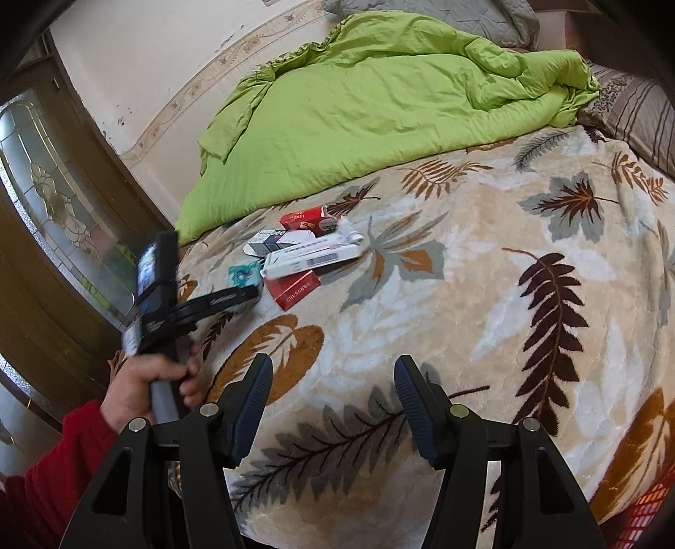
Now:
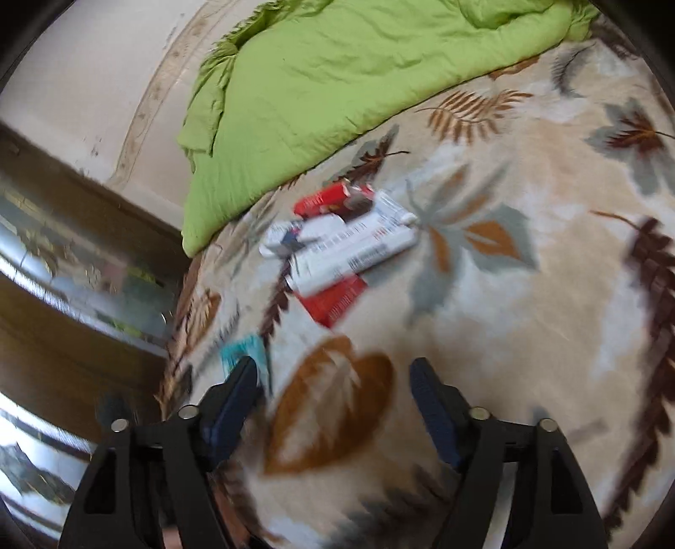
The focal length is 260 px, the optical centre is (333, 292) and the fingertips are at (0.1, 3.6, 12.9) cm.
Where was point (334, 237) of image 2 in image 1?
[303, 245]
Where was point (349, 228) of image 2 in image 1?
[316, 240]
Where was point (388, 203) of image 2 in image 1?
[347, 227]
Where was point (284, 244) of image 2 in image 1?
[265, 244]
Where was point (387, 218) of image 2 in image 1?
[344, 237]
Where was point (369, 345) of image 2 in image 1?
[309, 321]
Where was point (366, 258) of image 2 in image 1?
[322, 261]
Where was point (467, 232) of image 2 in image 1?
[401, 255]
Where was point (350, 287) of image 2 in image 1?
[307, 282]
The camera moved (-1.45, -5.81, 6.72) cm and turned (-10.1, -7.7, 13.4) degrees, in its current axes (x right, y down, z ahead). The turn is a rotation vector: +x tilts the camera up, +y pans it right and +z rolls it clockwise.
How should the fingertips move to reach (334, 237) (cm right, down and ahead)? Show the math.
Same point in image 1: (303, 245)
Lens distortion: small
Without the rotation = (303, 245) rotated by (10.1, 7.7, -13.4) degrees = (321, 201)
Parallax in y = 201 − 237 = -36 px
Pixels from centre = 201 − 292 = -91 px
Depth = (focal length × move down − pixels from centre × move ahead) ÷ parallax = (260 × (-5.81) − (-91) × 6.72) ÷ (-36) = (-1510.6 − (-611.52)) ÷ (-36) = -899.08 ÷ (-36) = 25.0 cm
Right of the camera = (x − centre x) × depth ÷ focal length = (334 − 333) × 25.0 ÷ 260 = 0.1 cm
Down from the camera = (y − centre y) × depth ÷ focal length = (237 − 292) × 25.0 ÷ 260 = -5.3 cm
Offset = (right, down, depth) − fingertips = (0.1, -5.3, 25.0) − (0.1, 3.6, 12.9) = (0.0, -8.9, 12.1) cm
Between the fingers? no
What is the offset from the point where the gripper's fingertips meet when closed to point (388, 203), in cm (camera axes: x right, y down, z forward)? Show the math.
Same point in image 1: (347, 227)
Lens distortion: too large to triangulate
Depth by eye ≈ 23.0 cm
Right of the camera ≈ 5.2 cm
Down from the camera ≈ -8.3 cm
Offset = (right, down, depth) − fingertips = (5.2, -8.3, 23.0) − (0.1, 3.6, 12.9) = (5.1, -11.9, 10.1) cm
Between the fingers? no
